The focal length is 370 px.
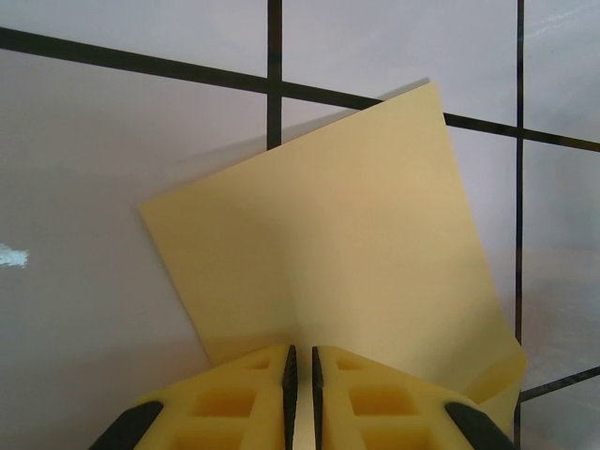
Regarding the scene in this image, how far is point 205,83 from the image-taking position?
85 mm

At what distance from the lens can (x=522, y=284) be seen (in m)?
0.139

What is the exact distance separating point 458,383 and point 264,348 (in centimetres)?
7.4

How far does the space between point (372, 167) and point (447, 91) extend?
0.134 feet

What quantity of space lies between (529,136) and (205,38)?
123 mm

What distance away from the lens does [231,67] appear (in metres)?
0.088

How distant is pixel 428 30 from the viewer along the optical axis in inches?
4.58

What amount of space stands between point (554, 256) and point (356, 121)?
0.107 metres

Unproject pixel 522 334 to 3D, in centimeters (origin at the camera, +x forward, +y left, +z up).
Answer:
(14.0, -8.5, -4.1)

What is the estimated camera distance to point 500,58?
5.20 inches

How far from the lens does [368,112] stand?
0.348 feet

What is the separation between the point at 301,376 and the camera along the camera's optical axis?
0.315ft

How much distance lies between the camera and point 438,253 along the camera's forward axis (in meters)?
0.119

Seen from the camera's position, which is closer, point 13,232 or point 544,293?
point 13,232

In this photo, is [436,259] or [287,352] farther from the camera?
[436,259]

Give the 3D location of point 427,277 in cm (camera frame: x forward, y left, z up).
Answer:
(11.7, -4.1, -1.6)

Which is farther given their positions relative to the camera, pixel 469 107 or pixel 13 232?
pixel 469 107
